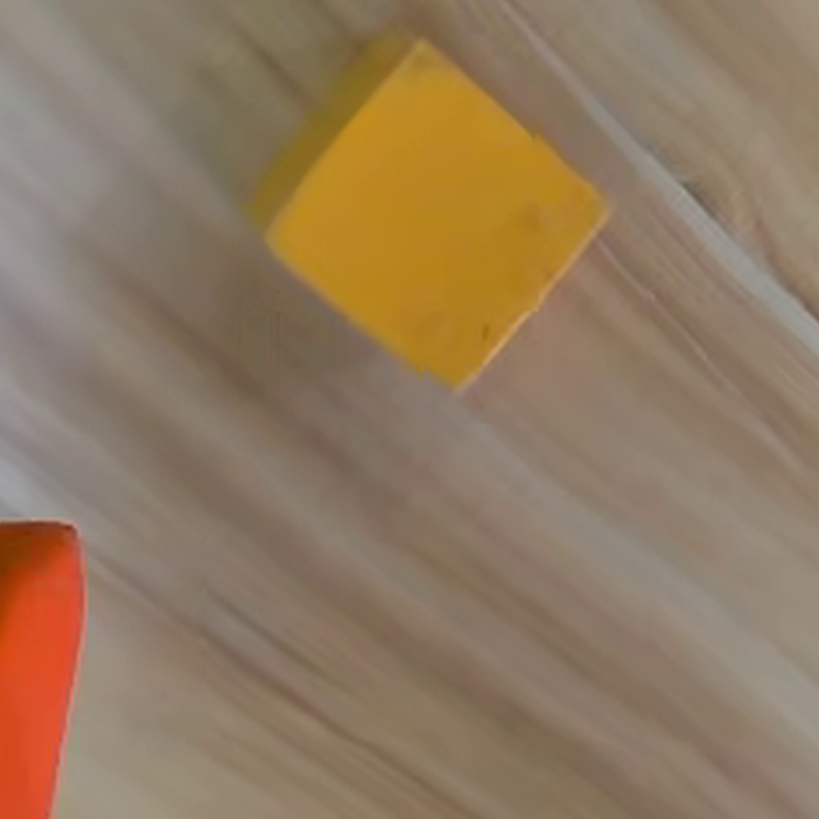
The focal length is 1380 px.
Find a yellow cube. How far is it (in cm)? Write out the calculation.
Pixel: (432, 211)
Edges: (341, 310), (509, 108)
Size in pixels = sqrt((509 - 341)^2 + (310 - 108)^2) = 263 px
True size: about 3.9 cm
Depth = focal length * true size / size in pixels = 1380 * 3.9 / 263 = 20.5 cm
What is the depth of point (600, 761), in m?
0.287
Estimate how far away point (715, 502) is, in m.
0.274
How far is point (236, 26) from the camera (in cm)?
22.8
